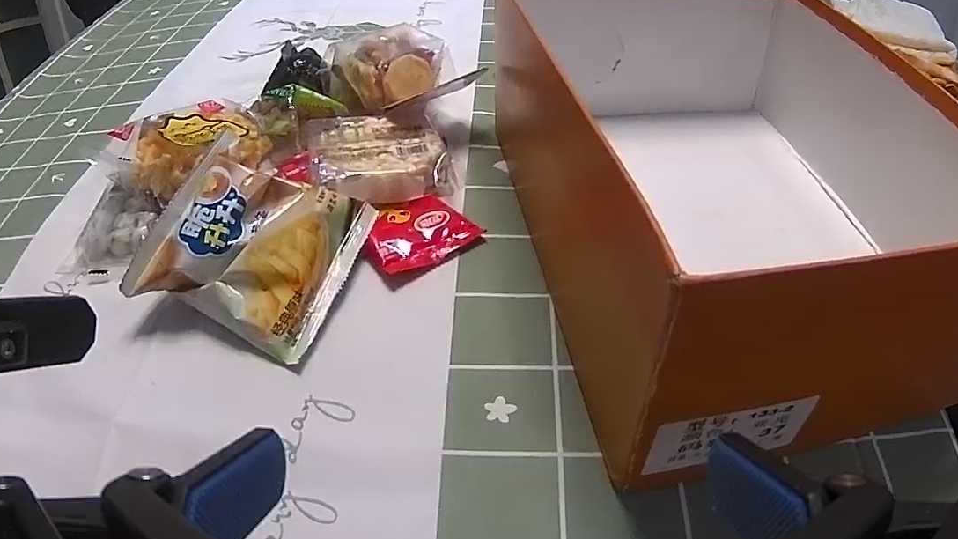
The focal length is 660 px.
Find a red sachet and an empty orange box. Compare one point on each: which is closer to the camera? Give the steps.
Red sachet: pixel (420, 232), depth ~ 36.0 cm
Empty orange box: pixel (851, 321), depth ~ 20.3 cm
Depths: 20.3 < 36.0
Answer: empty orange box
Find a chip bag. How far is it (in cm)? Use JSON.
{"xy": [244, 259], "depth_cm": 30.7}
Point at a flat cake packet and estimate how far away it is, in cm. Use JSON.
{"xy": [378, 156], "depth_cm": 37.9}
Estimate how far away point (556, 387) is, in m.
0.293
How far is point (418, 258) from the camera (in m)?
0.347
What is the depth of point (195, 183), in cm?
31.6
